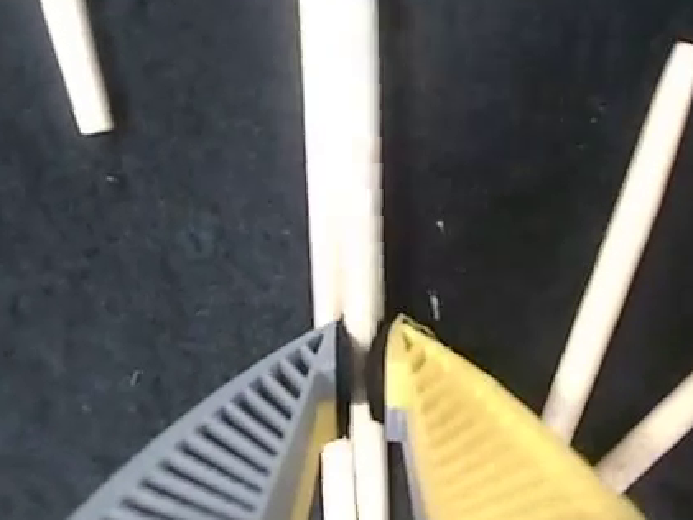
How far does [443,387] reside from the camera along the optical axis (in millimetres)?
111

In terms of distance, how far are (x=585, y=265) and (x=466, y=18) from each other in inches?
1.73

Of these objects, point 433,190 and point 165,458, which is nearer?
point 165,458

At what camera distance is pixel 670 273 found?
11.9 centimetres

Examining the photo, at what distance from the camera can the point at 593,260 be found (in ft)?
0.394

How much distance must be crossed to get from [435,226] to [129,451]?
70 mm

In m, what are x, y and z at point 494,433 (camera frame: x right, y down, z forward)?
(0.020, 0.024, 0.102)

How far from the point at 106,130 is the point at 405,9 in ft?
0.172

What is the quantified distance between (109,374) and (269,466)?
0.051 m

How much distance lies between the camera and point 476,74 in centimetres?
11.4

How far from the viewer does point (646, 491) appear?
131 millimetres

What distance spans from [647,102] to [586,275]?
0.029 metres

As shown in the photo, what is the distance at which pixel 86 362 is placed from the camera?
0.137m

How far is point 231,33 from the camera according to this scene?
0.382ft

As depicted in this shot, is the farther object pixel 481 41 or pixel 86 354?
pixel 86 354

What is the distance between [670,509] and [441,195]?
0.069m

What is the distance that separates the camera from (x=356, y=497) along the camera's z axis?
0.134 m

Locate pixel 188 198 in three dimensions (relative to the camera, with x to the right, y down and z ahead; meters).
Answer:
(-0.026, -0.010, 0.125)

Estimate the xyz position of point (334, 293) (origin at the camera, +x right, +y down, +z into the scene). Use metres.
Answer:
(-0.002, 0.006, 0.126)

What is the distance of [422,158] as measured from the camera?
119 millimetres
